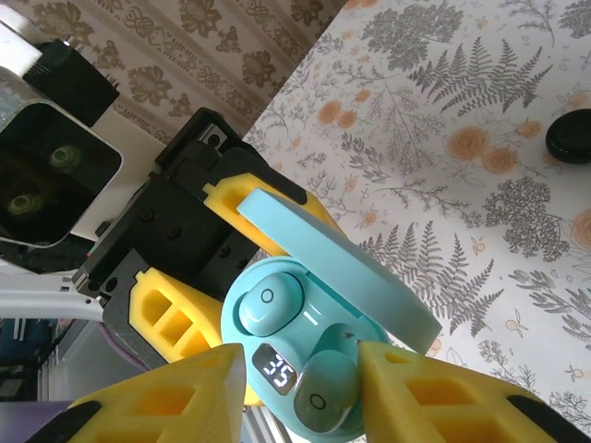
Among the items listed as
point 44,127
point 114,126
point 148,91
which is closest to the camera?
point 44,127

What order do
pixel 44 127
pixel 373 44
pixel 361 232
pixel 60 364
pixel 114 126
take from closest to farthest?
pixel 44 127, pixel 114 126, pixel 361 232, pixel 373 44, pixel 60 364

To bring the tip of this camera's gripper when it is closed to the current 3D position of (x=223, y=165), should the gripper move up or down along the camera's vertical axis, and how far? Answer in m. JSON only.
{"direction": "up", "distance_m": 0.057}

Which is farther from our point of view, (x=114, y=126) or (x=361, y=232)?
(x=361, y=232)

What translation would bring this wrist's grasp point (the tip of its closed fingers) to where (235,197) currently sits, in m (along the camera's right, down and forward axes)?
(-0.024, -0.044, 0.041)

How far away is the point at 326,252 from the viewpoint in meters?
0.084

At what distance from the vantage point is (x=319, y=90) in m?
0.567

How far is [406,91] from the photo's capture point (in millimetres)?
457

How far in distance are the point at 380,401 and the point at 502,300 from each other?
292mm

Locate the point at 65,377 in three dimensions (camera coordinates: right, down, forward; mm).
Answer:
(-491, 328, 751)

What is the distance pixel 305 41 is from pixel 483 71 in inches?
15.30

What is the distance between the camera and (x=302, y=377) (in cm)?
8.9

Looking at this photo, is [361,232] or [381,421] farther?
[361,232]

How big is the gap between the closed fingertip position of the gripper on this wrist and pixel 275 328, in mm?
15

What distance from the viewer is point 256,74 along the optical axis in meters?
0.678

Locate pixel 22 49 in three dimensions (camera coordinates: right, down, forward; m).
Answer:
(-0.083, -0.052, 0.108)

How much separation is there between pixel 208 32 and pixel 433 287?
21.00 inches

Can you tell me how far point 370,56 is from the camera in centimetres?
52.1

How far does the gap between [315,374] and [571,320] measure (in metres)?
0.285

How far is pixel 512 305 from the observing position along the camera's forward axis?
0.306 m

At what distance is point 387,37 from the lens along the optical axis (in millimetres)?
514

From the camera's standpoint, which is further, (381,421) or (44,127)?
(44,127)

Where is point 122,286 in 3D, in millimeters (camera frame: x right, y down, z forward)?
(-66, 24, 134)

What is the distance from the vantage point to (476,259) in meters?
0.336

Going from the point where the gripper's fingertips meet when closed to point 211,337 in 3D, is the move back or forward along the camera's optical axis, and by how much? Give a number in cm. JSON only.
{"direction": "forward", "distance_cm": 2.5}

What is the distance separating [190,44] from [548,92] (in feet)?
1.699

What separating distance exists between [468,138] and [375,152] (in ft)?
0.365
